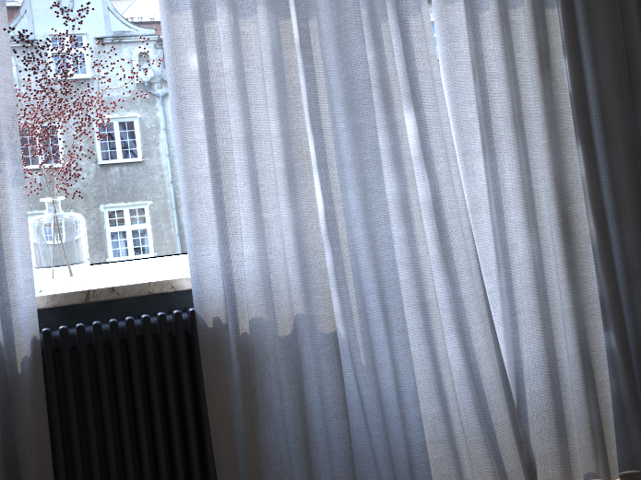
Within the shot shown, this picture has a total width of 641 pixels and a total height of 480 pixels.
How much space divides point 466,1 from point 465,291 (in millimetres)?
946

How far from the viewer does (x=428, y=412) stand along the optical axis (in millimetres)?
2537

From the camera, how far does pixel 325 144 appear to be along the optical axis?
97.0 inches

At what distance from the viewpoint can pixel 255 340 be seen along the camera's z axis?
2.43 m

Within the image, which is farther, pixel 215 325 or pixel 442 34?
pixel 442 34

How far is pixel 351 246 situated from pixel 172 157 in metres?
0.73

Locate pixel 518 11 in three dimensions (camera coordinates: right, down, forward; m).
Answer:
(0.66, -0.76, 2.70)

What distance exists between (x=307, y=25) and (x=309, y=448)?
4.17 feet

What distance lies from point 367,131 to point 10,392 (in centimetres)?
126

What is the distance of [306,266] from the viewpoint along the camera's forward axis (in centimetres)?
245

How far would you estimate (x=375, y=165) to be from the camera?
250 centimetres

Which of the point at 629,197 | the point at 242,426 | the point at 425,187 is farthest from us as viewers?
the point at 629,197

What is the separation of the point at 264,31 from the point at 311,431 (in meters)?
1.22

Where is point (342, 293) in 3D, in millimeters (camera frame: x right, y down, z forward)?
(66, 160, 2459)

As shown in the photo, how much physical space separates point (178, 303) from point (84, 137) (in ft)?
2.13

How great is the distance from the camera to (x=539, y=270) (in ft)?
8.83

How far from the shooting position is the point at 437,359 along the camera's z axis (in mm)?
2511

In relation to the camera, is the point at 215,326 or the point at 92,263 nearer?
the point at 215,326

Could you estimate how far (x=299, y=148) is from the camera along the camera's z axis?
8.01 ft

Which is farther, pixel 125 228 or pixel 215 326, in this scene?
pixel 125 228

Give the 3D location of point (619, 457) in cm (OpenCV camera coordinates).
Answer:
(100, 73, 279)

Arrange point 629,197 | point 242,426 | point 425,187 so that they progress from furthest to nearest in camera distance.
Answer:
point 629,197 > point 425,187 > point 242,426

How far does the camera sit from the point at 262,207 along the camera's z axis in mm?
2410
